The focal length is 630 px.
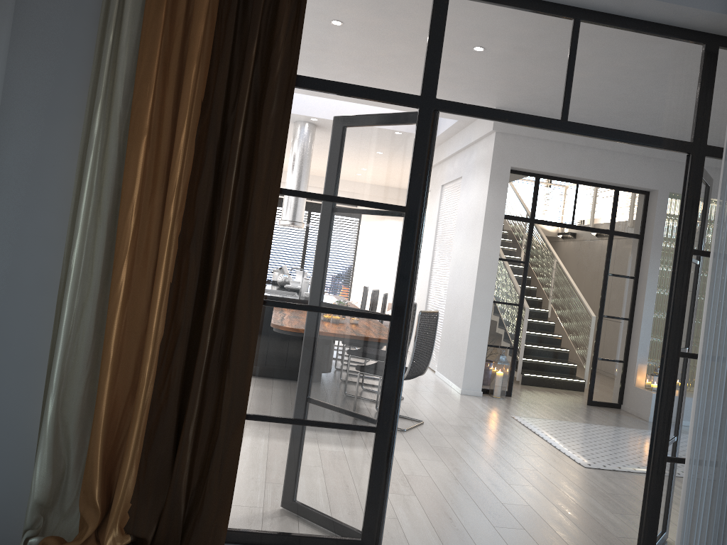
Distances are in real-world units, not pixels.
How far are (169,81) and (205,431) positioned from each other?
1.40m

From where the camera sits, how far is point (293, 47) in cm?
252

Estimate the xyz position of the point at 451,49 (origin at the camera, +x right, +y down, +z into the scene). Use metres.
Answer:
(0.42, -0.98, 2.97)

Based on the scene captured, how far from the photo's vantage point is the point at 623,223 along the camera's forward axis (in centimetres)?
774

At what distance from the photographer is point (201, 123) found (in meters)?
2.55

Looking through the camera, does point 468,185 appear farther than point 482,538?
Yes

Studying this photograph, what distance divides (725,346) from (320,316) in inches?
73.1

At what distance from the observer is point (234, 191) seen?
2.52 metres

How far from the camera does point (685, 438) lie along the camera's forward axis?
3130 millimetres

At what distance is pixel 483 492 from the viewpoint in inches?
157

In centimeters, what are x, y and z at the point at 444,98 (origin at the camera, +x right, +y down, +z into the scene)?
(38, -74, 297)

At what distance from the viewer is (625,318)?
7737mm

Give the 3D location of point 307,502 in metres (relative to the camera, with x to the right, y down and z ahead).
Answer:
(-0.26, 1.13, 2.89)

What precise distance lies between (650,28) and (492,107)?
0.90m

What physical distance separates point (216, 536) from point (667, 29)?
308 centimetres

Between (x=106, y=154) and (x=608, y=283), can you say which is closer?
(x=106, y=154)

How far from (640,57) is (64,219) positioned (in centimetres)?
276

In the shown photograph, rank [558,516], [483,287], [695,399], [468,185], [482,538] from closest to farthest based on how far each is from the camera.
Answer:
[695,399] < [482,538] < [558,516] < [483,287] < [468,185]

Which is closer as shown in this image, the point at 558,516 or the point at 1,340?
the point at 1,340

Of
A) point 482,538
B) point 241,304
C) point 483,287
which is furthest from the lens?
point 483,287

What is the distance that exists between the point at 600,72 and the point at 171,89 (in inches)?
79.4

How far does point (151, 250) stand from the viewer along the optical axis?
2.50 metres

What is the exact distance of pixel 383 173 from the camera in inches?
116
